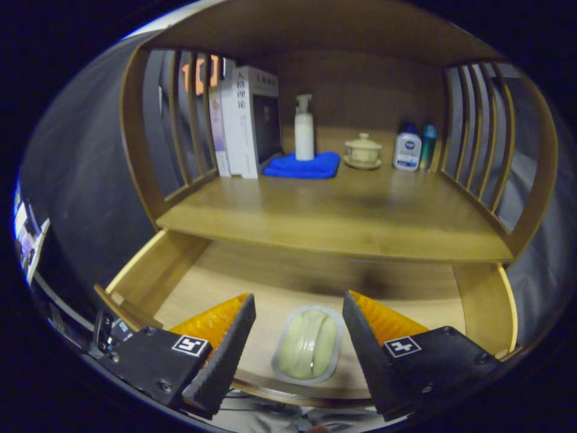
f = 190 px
How far is the folded blue cloth at column 302, row 166 from me, looking through this camera?
[A] 0.356 m [B] 0.716 m [C] 0.505 m

A

Camera-wise, pixel column 429, row 181 or the pump bottle at column 304, row 129, which is closer?
[A] the pump bottle at column 304, row 129 [B] pixel column 429, row 181

B

Camera-to-wooden counter at column 347, row 222 range?
[A] 0.218 m [B] 0.154 m

A

How do the lidded cup at column 363, row 150 and the pulled-out drawer at column 166, row 270 compare, which is closer to the camera?
[A] the lidded cup [B] the pulled-out drawer

B

depth from camera for pixel column 341, row 205
[A] 0.257 m [B] 0.131 m

A

